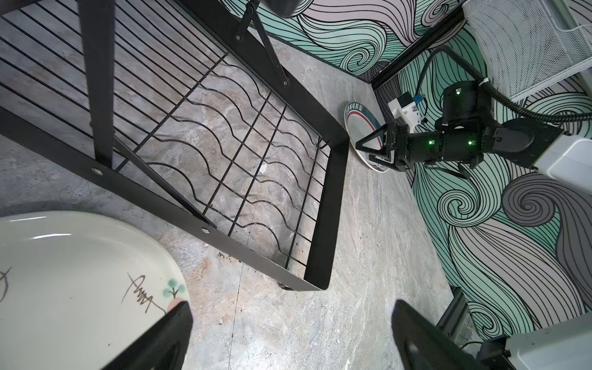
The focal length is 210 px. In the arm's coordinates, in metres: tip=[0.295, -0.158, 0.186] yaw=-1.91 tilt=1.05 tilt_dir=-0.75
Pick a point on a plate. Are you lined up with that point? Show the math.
Plate: pixel (91, 280)
Spot straight below the gripper: (195, 304)
Gap right in the image ≈ -0.091 m
Gap up in the image ≈ 0.019 m
Image right, in the arm's axes = (cos(yaw), sin(yaw)) = (cos(-1.91), sin(-1.91)) = (-0.333, -0.943)
Image up, in the arm's axes = (-sin(yaw), cos(yaw)) = (0.943, -0.333)
Move = gap right * image right + gap up * image up = -0.091 * (-0.333, -0.943) + 0.019 * (0.943, -0.333) = (0.048, 0.079) m
Goal = tip + move = (0.295, -0.158) + (0.048, 0.079) = (0.343, -0.079) m
Distance to move = sqrt(0.048^2 + 0.079^2) = 0.092 m
Lined up (within 0.02 m)? 0.092 >= 0.02, so no
